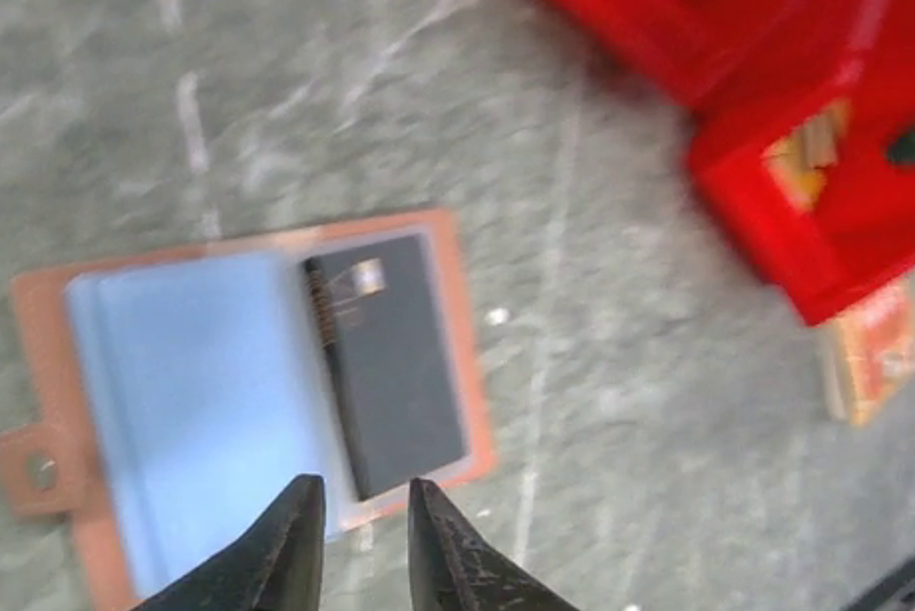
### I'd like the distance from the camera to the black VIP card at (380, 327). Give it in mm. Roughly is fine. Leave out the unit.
274

